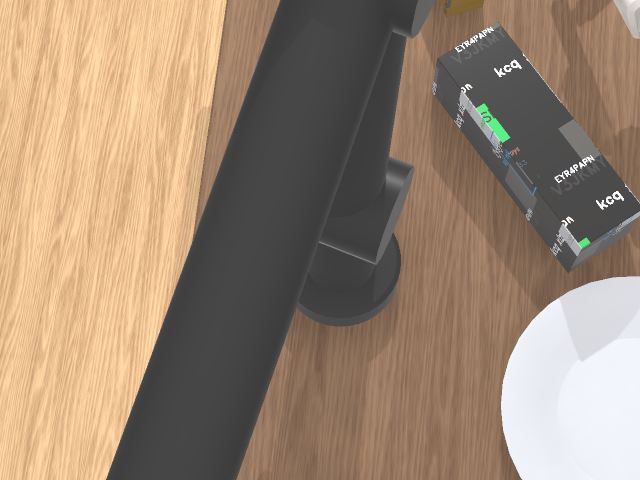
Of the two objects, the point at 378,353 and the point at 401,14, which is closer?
the point at 401,14

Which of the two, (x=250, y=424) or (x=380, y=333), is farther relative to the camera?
(x=380, y=333)

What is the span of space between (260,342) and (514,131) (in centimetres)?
55.6

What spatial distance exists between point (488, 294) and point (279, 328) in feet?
1.789

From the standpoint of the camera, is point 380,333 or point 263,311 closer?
point 263,311

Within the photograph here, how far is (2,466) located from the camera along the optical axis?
1795 mm

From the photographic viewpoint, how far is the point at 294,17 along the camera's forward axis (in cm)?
68.2

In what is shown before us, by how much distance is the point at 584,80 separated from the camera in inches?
49.23

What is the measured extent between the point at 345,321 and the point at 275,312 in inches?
19.63

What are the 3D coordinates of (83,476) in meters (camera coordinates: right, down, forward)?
(-0.311, 0.311, 1.790)

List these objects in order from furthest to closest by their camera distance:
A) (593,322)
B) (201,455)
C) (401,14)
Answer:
(593,322)
(401,14)
(201,455)

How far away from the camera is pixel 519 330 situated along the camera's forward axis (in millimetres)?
1175

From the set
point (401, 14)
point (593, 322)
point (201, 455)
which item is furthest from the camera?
point (593, 322)

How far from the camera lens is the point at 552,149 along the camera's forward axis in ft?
3.788

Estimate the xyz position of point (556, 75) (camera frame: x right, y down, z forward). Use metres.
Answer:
(0.218, -0.151, 1.252)

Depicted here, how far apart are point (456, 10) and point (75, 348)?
32.38 inches

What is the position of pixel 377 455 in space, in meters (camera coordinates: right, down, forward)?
(0.048, 0.181, 1.142)

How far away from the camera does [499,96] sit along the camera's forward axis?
1171 millimetres

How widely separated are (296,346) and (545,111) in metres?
0.294

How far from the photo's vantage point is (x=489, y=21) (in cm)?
127.1

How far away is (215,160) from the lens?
1.228 meters

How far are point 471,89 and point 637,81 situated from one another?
0.179 metres

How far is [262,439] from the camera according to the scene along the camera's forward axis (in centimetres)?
114.7
